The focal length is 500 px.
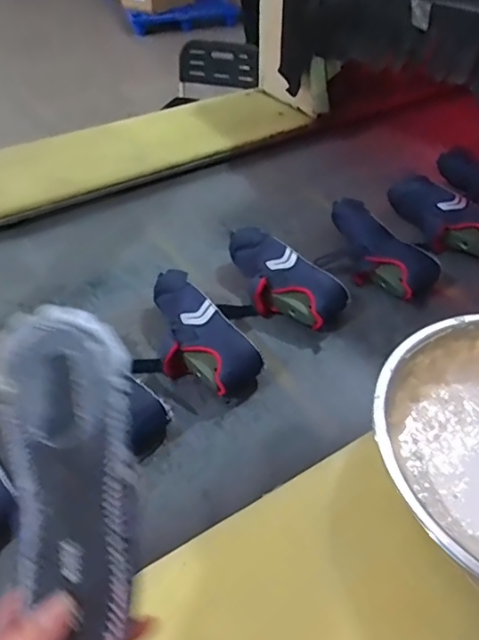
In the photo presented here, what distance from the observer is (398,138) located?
1.244 m

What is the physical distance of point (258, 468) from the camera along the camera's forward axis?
0.610m

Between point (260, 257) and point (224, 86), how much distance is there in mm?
1774

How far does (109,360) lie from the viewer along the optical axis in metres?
0.367

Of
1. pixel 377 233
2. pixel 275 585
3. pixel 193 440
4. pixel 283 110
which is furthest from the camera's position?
pixel 283 110

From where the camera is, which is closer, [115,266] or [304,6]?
[115,266]

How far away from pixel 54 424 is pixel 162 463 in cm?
31.3

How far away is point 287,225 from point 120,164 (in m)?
0.398

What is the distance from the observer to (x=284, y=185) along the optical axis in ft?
5.072

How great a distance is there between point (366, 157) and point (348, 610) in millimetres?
1171

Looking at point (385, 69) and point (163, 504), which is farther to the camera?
point (385, 69)

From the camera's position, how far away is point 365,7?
1.047 m

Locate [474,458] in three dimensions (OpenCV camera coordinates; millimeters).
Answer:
(255, 150, 540)

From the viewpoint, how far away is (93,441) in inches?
13.05

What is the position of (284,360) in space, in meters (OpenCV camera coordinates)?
(0.067, 0.061, 0.746)

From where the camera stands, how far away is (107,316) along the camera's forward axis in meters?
0.844

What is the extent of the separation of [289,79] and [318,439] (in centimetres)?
103.0

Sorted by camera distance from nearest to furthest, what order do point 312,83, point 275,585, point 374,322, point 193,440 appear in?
point 275,585 < point 193,440 < point 374,322 < point 312,83

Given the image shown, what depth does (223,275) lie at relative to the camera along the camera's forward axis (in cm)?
91.0

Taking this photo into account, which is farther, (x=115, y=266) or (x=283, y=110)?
(x=283, y=110)

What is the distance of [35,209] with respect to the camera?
1043 mm

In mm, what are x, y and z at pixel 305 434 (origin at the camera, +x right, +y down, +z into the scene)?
(85, 147, 641)

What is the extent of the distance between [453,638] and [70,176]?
40.63 inches
